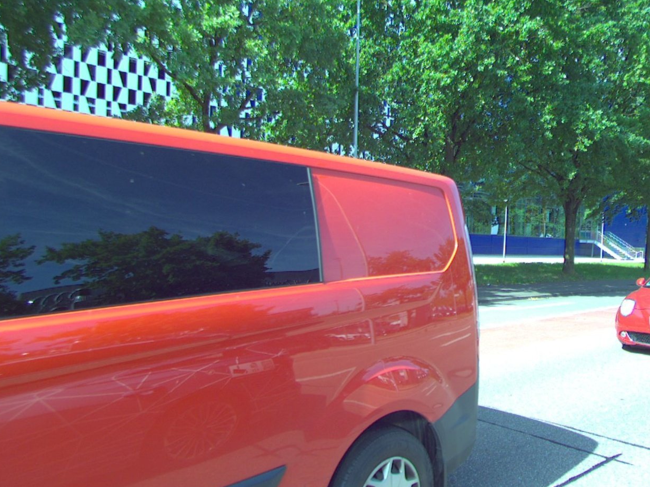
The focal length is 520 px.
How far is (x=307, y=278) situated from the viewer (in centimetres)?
215

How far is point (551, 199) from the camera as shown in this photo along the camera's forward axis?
25.6 m

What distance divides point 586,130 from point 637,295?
38.3ft

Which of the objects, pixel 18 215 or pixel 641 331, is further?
pixel 641 331

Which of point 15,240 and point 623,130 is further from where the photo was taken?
point 623,130

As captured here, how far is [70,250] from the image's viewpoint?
1791 millimetres

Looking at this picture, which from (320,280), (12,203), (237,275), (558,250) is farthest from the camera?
(558,250)

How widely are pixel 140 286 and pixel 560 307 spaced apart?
47.1ft

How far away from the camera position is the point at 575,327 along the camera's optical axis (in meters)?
10.3

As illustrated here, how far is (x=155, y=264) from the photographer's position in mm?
1873

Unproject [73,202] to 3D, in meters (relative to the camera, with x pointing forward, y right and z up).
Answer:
(1.78, -0.83, 0.13)

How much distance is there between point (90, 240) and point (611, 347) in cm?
834

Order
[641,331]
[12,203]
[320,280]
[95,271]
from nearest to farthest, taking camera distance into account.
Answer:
1. [12,203]
2. [95,271]
3. [320,280]
4. [641,331]

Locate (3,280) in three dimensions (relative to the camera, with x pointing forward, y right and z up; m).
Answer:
(1.59, -0.94, -0.10)

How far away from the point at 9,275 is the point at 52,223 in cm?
20

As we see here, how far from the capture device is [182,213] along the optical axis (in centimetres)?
255

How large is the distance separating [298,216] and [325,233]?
15cm

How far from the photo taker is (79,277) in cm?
183

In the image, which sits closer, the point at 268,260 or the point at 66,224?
the point at 66,224

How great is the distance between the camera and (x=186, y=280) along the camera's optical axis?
1864mm

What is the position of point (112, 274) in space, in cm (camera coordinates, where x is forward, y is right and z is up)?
(190, -75, -11)

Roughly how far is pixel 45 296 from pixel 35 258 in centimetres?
13

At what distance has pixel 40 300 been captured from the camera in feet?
5.83
